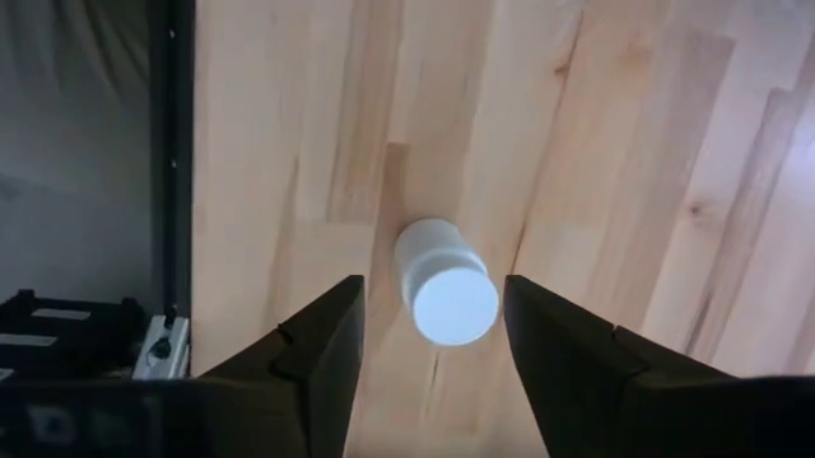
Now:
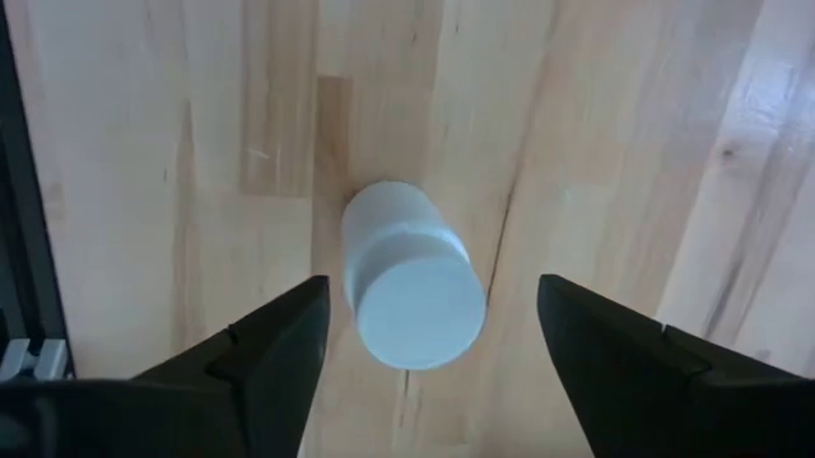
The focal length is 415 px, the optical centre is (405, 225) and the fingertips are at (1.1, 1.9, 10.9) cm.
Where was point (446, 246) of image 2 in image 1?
[475, 263]
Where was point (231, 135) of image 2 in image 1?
[323, 181]
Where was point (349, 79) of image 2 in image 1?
[409, 145]
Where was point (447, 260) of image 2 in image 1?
[471, 272]
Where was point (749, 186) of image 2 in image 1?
[714, 236]
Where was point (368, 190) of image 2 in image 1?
[416, 224]
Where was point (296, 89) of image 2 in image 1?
[371, 151]
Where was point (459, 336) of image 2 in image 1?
[478, 325]
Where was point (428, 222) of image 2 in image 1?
[459, 248]
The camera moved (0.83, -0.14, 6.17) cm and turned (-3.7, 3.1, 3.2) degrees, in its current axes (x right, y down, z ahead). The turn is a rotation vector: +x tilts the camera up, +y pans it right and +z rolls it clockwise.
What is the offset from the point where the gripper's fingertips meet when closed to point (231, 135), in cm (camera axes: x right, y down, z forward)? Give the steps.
Same point in image 1: (323, 181)
Lens distortion: small
Without the rotation = (323, 181) rotated by (3.7, -3.1, -3.2) degrees = (295, 158)
Parallax in x = 295 - 231 = 64 px
Pixels from centre = 295 - 405 = -110 px
Depth = (focal length · move right - pixels from centre · move ahead) / parallax = (415 · 0.83 - (-110) · 6.17) / 64 = (344.45 - (-678.7)) / 64 = 1023.15 / 64 = 16.0 cm
Right of the camera = (x - centre x) · depth / focal length = (231 - 405) · 16.0 / 415 = -6.7 cm
Down from the camera = (y - centre y) · depth / focal length = (135 - 225) · 16.0 / 415 = -3.5 cm
From the fingertips = (right, down, depth) - fingertips = (-6.7, -3.5, 16.0) - (1.1, 1.9, 10.9) = (-7.8, -5.4, 5.1) cm
Between the fingers? no
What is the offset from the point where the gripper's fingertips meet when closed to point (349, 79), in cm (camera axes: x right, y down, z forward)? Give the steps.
Same point in image 1: (409, 145)
Lens distortion: small
Without the rotation = (409, 145) rotated by (3.7, -3.1, -3.2) degrees = (381, 117)
Parallax in y = 117 - 79 = 38 px
Pixels from centre = 117 - 225 = -108 px
Depth = (focal length · move down - pixels from centre · move ahead) / parallax = (415 · (-0.14) - (-108) · 6.17) / 38 = (-58.1 - (-666.36)) / 38 = 608.26 / 38 = 16.0 cm
Right of the camera = (x - centre x) · depth / focal length = (349 - 405) · 16.0 / 415 = -2.2 cm
Down from the camera = (y - centre y) · depth / focal length = (79 - 225) · 16.0 / 415 = -5.6 cm
From the fingertips = (right, down, depth) - fingertips = (-2.2, -5.6, 16.0) - (1.1, 1.9, 10.9) = (-3.3, -7.5, 5.1) cm
Between the fingers? no
